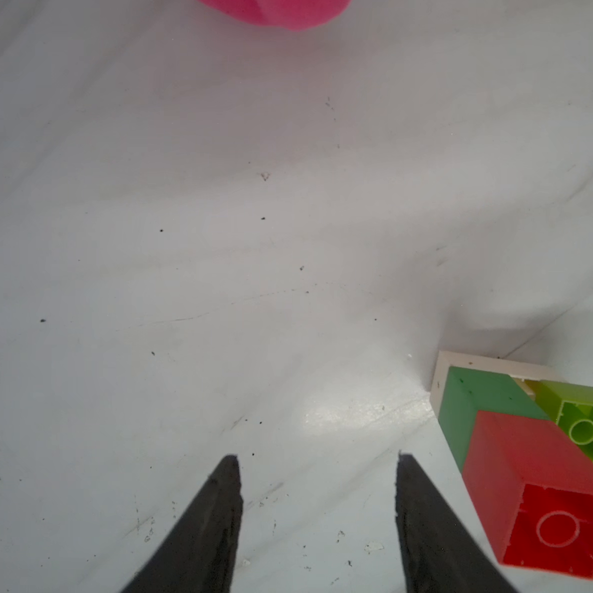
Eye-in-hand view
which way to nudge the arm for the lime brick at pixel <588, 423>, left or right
Right
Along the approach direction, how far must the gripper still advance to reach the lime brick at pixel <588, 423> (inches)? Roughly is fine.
Approx. 2 inches
